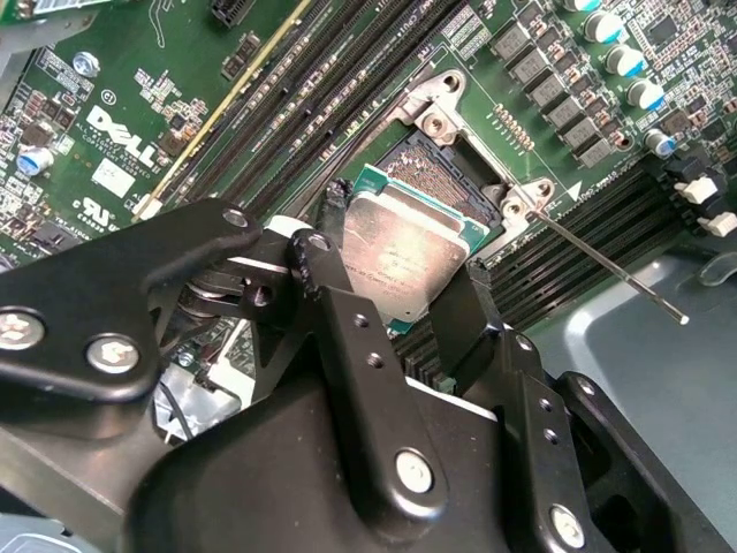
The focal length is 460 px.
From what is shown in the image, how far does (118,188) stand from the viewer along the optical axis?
0.18 meters

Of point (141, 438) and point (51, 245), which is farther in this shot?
point (51, 245)

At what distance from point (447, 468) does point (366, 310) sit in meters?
0.03

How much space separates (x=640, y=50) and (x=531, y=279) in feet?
0.31

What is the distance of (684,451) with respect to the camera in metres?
0.15

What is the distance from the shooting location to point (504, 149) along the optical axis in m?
0.17

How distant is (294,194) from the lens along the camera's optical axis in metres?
0.18

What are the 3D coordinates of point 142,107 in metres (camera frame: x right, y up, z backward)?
(-0.080, 0.059, -0.161)

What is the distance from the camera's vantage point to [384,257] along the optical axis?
141 mm

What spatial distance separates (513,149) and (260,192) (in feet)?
0.32

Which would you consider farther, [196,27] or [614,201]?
[614,201]

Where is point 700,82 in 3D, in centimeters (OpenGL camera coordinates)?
(11.4, 6.6, -15.4)

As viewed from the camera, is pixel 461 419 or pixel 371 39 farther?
pixel 371 39

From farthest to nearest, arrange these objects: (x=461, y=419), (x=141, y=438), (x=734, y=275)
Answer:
(x=734, y=275)
(x=461, y=419)
(x=141, y=438)

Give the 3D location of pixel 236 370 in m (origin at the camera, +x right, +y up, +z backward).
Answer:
(-0.048, -0.035, -0.166)

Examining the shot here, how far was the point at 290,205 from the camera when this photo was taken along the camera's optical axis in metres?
0.18

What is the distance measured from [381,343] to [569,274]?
5.79 inches

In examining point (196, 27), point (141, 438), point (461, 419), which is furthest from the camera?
point (196, 27)

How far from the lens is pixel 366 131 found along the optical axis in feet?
0.53

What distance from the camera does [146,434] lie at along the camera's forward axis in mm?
64

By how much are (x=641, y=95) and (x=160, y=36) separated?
160 millimetres

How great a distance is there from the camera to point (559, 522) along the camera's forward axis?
0.212ft

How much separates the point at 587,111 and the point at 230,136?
128mm
